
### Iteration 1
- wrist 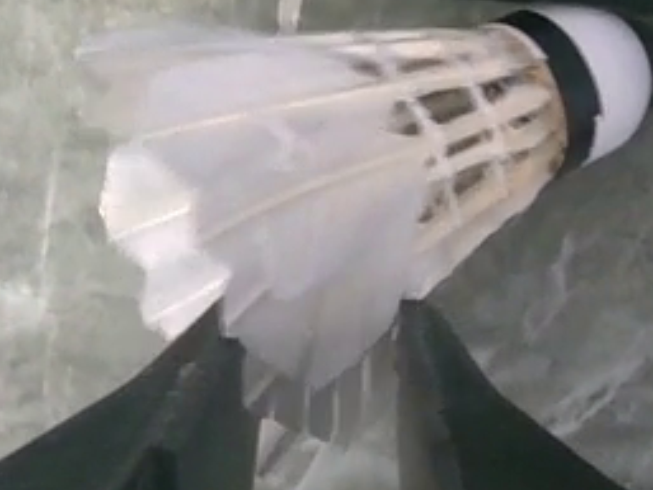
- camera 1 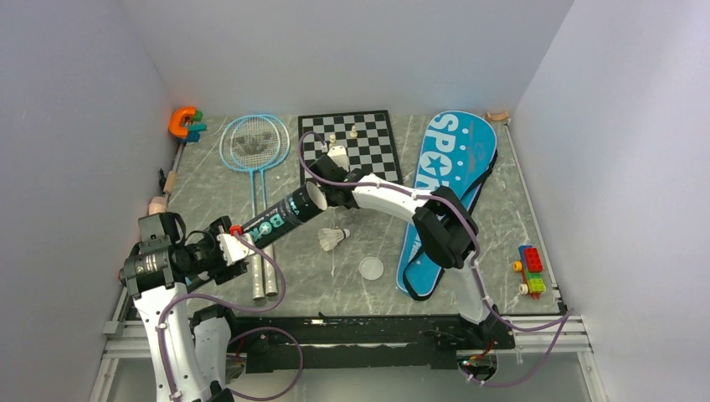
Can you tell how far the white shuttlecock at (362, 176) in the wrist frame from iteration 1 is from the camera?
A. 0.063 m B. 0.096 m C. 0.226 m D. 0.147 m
D

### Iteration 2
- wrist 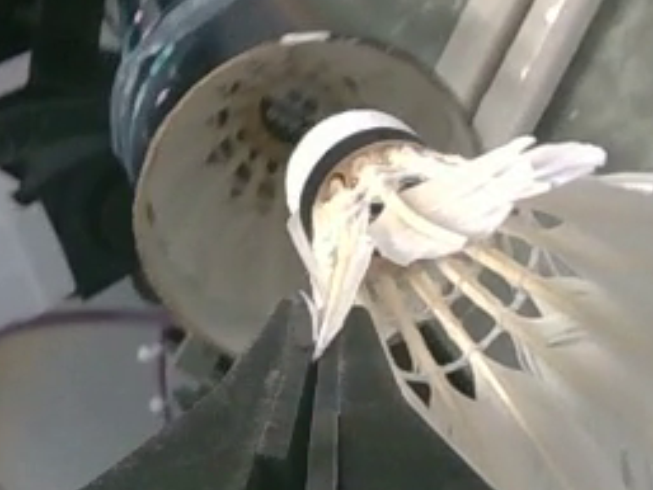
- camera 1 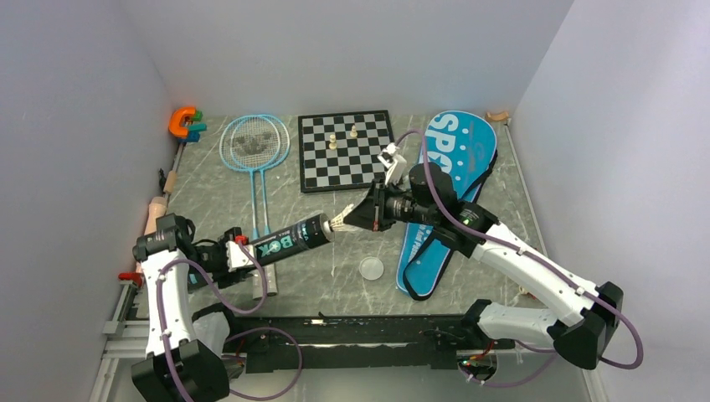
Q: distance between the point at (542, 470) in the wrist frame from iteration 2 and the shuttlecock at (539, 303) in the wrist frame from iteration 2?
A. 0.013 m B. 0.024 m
B

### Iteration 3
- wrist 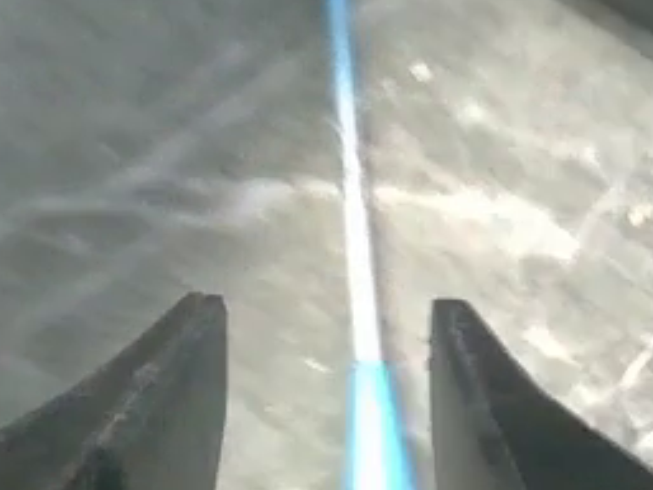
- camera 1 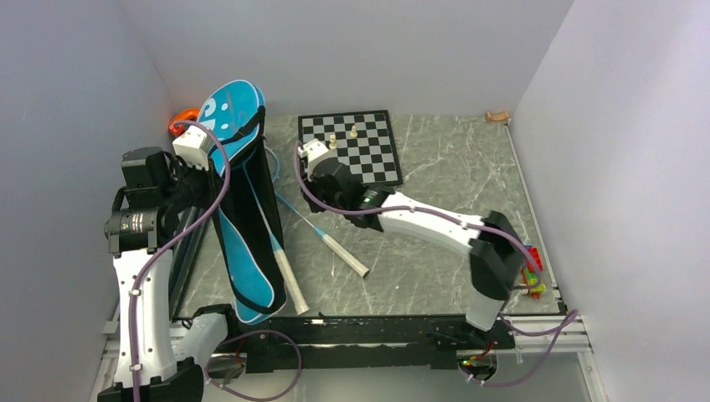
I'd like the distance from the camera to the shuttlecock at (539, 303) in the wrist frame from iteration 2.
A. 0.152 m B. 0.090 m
A
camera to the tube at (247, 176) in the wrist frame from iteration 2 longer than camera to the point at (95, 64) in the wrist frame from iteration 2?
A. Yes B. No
B
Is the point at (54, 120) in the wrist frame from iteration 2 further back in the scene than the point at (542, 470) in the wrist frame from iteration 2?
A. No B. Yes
B
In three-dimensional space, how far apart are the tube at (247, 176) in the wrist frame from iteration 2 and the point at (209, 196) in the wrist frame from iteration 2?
0.008 m.
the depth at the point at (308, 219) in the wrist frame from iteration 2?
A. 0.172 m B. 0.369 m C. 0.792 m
A
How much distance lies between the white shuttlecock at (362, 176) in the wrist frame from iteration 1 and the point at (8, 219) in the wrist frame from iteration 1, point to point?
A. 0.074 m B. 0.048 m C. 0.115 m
A
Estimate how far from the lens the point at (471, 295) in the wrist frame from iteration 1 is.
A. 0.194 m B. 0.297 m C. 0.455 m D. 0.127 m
A
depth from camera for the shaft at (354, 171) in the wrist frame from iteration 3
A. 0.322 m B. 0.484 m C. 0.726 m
A
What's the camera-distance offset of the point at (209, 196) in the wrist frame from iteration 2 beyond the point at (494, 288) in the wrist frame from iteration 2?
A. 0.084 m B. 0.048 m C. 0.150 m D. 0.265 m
B
